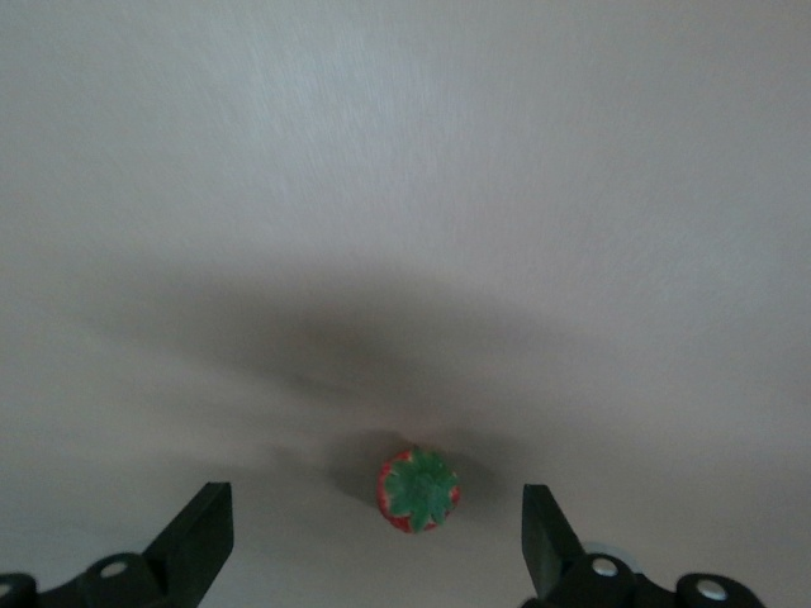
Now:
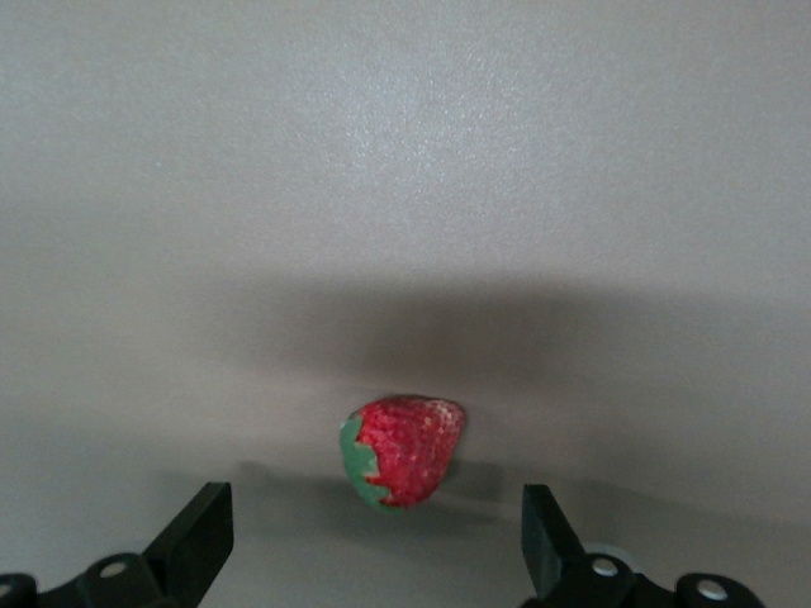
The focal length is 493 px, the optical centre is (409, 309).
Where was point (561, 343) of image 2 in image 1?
[383, 312]
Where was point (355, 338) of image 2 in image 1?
[221, 276]
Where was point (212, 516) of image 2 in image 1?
on the gripper
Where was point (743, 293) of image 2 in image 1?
[513, 301]
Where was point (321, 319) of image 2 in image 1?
[194, 255]
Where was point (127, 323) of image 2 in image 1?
[2, 219]
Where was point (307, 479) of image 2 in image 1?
[154, 387]
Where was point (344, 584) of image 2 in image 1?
[169, 482]
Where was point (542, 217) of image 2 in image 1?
[388, 214]
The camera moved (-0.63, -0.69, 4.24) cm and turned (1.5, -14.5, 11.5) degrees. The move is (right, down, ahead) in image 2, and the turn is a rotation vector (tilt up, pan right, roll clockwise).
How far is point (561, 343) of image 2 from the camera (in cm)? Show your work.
Same point in image 1: (383, 312)
Lens distortion: small
Without the rotation = (383, 312) rotated by (-1.5, 14.5, -11.5) degrees = (511, 318)
Parallax in x = 511 - 561 = -50 px
Pixels from centre = 511 - 409 = 102 px
Depth = (focal length * move right - pixels from centre * move ahead) / parallax = (493 * (-0.63) - 102 * 4.24) / (-50) = (-310.59 - 432.48) / (-50) = -743.07 / (-50) = 14.9 cm
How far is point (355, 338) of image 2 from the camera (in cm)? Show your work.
Same point in image 1: (221, 276)
Lens distortion: small
Without the rotation = (221, 276) rotated by (-1.5, 14.5, -11.5) degrees = (352, 314)
Parallax in y = 314 - 338 = -24 px
Pixels from centre = 314 - 309 = 5 px
Depth = (focal length * move down - pixels from centre * move ahead) / parallax = (493 * (-0.69) - 5 * 4.24) / (-24) = (-340.17 - 21.2) / (-24) = -361.37 / (-24) = 15.1 cm
